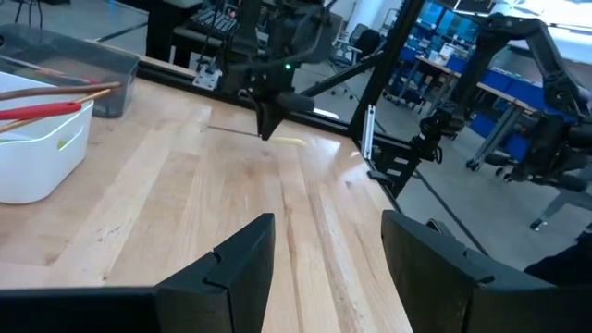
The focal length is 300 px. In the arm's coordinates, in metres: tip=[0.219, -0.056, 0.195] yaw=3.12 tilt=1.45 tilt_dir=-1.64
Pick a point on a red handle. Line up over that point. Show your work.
Red handle: at (56, 109)
Where the gripper would land: below the image
Gap right in the image ≈ -0.256 m
Gap up in the image ≈ 0.237 m
Image right, in the arm's axes = (cos(yaw), sin(yaw)) = (cos(3.12), sin(3.12)) = (-1.000, 0.022)
Image up, in the arm's axes = (-sin(yaw), cos(yaw)) = (-0.022, -1.000)
Move = gap right * image right + gap up * image up = -0.256 * (-1.000, 0.022) + 0.237 * (-0.022, -1.000) = (0.251, -0.243) m
New position = tip + move = (0.219, -0.056) + (0.251, -0.243) = (0.470, -0.299) m
Length of the move = sqrt(0.251^2 + (-0.243)^2) = 0.349 m
Lined up before the move (within 0.02 m)? 0.349 >= 0.02, so no
